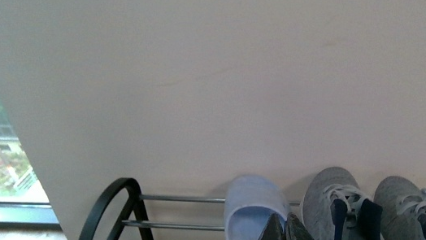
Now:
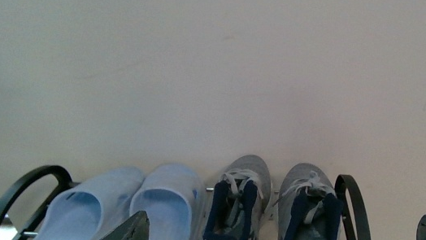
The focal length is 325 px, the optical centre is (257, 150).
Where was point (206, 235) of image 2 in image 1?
moved
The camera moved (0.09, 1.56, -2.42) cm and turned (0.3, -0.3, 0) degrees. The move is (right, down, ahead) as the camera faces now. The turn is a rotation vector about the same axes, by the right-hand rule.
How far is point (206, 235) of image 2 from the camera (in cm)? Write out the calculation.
Same point in image 1: it moved, so can't triangulate
Depth by eye ~ 33.5 cm
